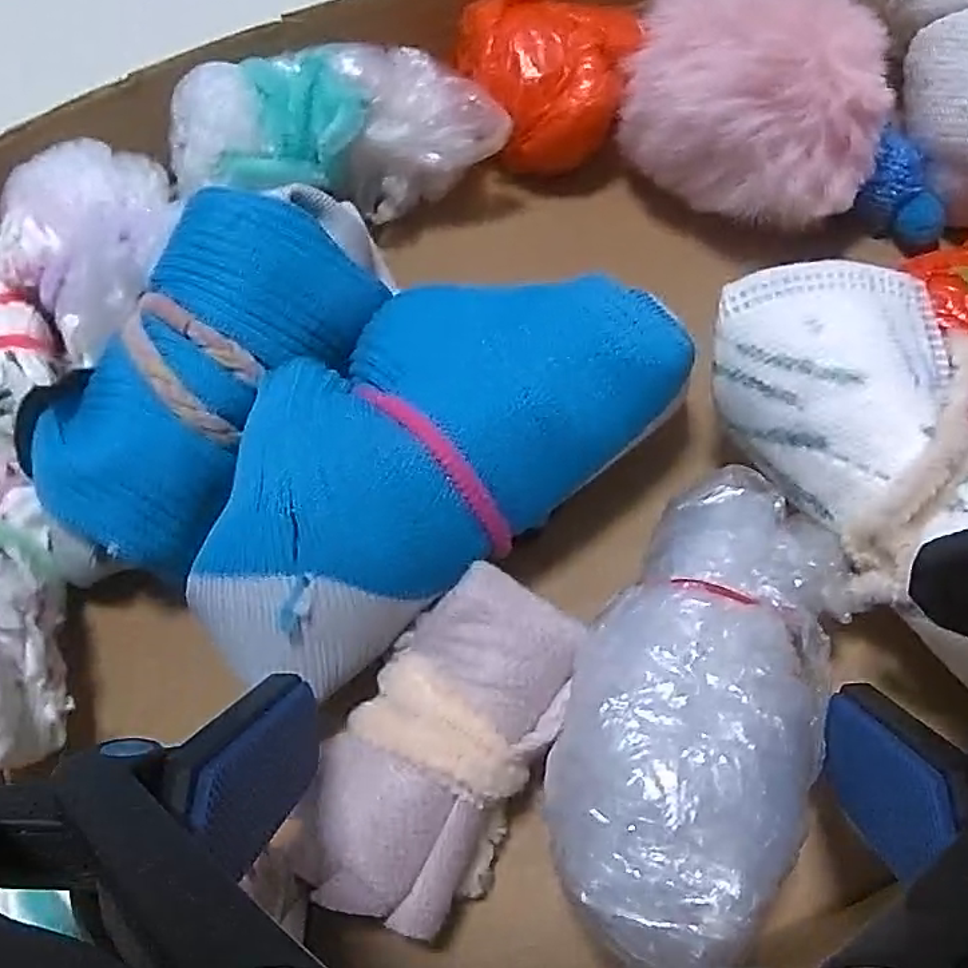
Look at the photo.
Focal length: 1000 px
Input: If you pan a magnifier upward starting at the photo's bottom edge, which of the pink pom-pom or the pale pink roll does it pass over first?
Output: The pale pink roll
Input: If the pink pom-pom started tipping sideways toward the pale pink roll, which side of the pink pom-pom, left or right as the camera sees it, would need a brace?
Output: Left
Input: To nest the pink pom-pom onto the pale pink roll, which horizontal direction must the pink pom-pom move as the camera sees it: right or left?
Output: Left
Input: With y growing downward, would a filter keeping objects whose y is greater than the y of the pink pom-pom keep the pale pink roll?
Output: Yes
